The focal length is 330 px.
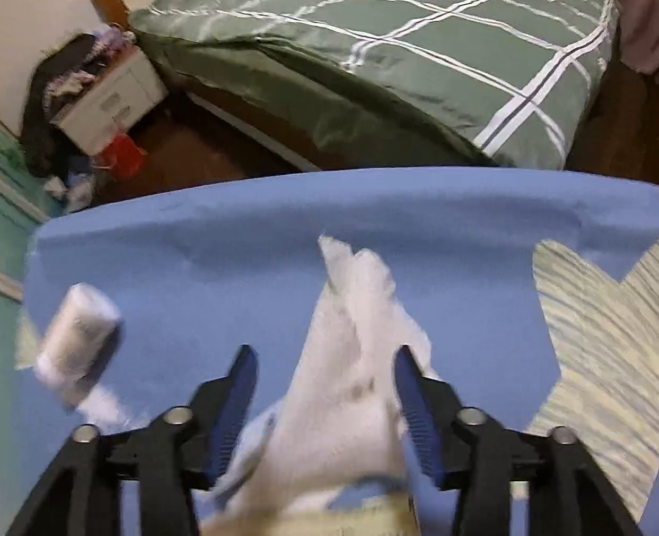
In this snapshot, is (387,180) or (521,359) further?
(387,180)

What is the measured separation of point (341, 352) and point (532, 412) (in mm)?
116

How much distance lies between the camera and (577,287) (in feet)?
0.52

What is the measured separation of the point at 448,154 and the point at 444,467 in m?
0.54

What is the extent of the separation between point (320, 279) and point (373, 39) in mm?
657

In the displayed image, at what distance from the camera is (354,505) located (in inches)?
5.15

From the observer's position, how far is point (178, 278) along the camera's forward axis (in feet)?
0.72

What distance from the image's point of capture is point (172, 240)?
0.726 feet

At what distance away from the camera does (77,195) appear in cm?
138.4

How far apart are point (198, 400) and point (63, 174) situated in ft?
6.56

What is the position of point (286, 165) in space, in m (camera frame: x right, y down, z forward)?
(-0.169, -0.406, 1.241)

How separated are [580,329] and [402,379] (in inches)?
5.32

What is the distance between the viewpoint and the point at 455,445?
0.07 meters

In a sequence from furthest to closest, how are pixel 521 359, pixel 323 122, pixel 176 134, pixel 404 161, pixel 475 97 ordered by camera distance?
pixel 176 134
pixel 323 122
pixel 404 161
pixel 475 97
pixel 521 359

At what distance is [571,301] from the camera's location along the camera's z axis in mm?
157

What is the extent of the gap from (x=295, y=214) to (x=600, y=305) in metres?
0.20

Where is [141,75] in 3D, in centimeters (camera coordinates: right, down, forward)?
(-99.4, -103.4, 130.4)

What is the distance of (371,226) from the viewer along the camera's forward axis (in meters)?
0.19

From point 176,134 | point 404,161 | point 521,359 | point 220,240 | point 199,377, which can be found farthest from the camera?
point 176,134

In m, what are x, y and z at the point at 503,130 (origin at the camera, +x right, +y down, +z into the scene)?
(0.268, -0.212, 0.418)

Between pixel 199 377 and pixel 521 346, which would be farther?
pixel 199 377

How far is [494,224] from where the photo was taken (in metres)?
0.18
